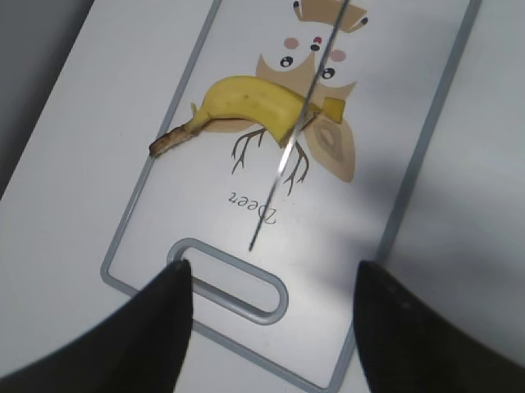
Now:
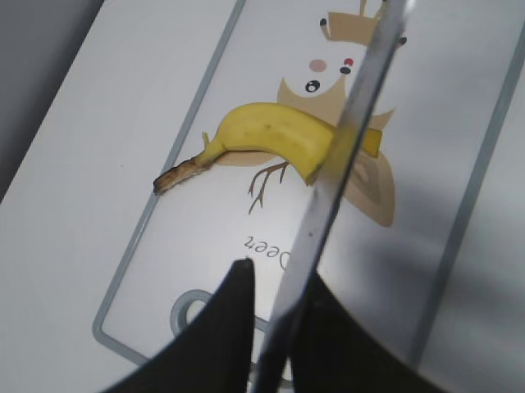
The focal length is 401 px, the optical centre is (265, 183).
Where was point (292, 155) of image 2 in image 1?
[267, 122]
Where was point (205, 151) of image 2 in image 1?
[193, 119]
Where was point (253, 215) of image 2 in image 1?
[236, 175]
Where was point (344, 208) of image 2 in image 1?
[312, 167]
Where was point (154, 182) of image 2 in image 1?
[150, 146]
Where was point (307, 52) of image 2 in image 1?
[282, 31]
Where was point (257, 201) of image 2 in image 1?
[239, 162]
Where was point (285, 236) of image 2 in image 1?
[262, 192]
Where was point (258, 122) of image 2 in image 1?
[238, 93]
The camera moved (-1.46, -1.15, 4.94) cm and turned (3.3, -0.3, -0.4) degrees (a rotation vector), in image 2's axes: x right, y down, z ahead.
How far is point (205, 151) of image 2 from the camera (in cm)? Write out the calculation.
In image 1: (193, 119)
Lens distortion: small
With the camera's turn undone = (193, 119) rotated by (-3.3, 0.3, 0.4) degrees = (196, 142)
Shift in x = 196 - 205 = -9 px, too small to triangulate
Depth by eye ~ 30.3 cm
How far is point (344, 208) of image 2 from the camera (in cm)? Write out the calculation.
In image 1: (312, 167)
Lens distortion: small
With the camera's turn undone = (312, 167) rotated by (-3.3, 0.3, 0.4) degrees = (314, 190)
Shift in x = 314 - 344 = -30 px
Pixels from centre = 314 - 265 = 49 px
Depth = (focal length * move right - pixels from centre * move ahead) / shift = (401 * (-1.46) - 49 * 4.94) / (-30) = (-585.46 - 242.06) / (-30) = -827.52 / (-30) = 27.6 cm
